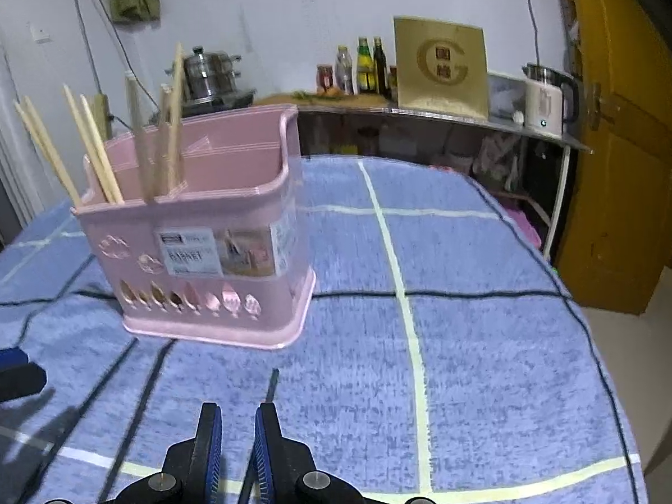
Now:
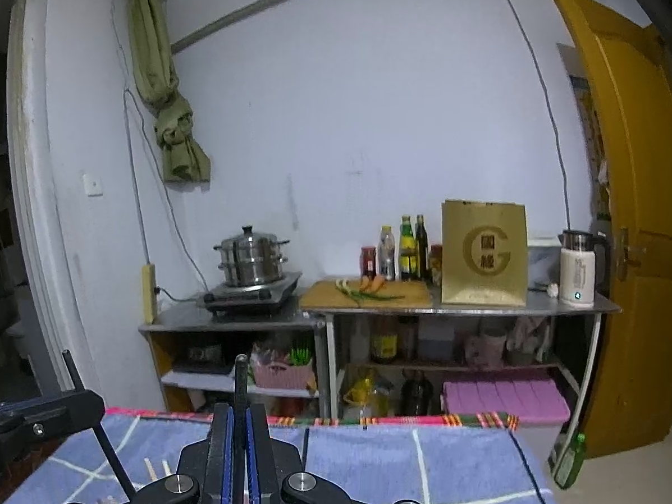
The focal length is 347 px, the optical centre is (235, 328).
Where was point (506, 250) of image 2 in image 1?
[463, 64]
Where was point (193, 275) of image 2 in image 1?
[147, 104]
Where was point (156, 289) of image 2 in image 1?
[110, 117]
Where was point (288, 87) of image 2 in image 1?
out of view
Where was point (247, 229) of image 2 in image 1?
[198, 51]
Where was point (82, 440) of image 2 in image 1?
[35, 226]
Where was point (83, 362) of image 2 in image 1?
[42, 194]
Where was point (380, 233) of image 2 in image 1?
[337, 53]
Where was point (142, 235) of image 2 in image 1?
[93, 70]
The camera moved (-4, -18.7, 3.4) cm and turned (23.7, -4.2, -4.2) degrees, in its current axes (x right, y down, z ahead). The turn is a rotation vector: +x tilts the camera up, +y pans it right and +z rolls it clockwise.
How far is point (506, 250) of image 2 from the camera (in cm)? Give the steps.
Same point in image 1: (463, 64)
Lens distortion: too large to triangulate
Depth by eye ≈ 76.8 cm
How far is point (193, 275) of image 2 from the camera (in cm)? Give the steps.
Same point in image 1: (147, 104)
Lens distortion: too large to triangulate
Depth by eye ≈ 170.8 cm
